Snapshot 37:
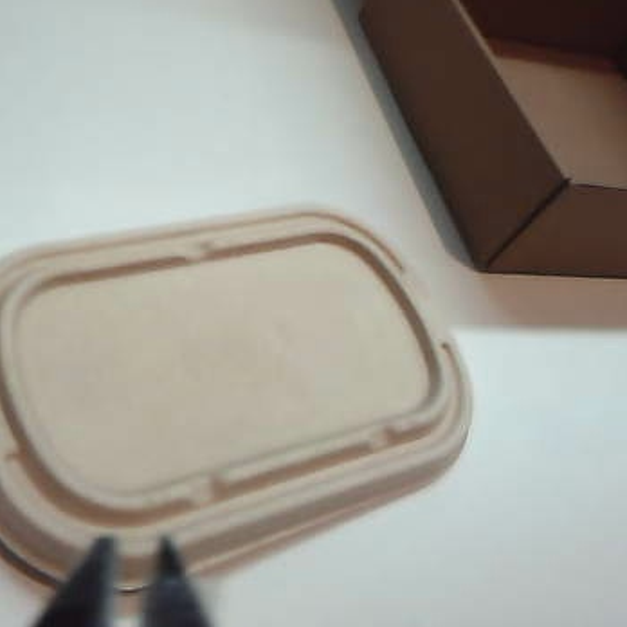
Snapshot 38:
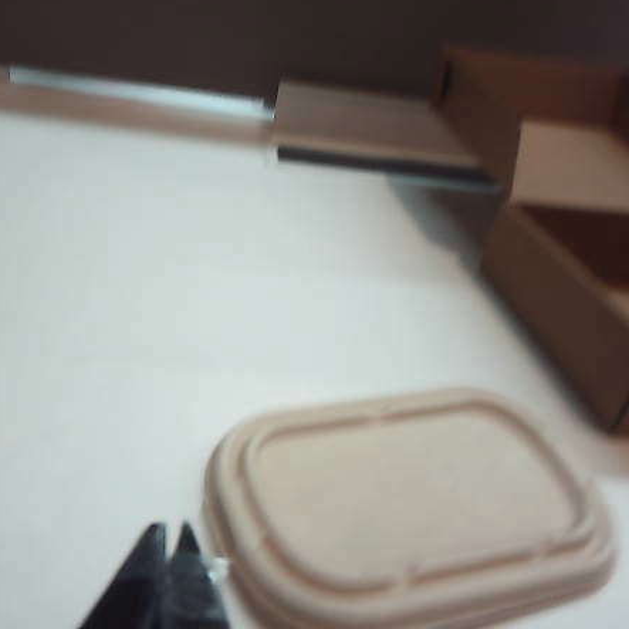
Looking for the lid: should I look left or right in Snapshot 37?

left

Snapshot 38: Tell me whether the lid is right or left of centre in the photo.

right

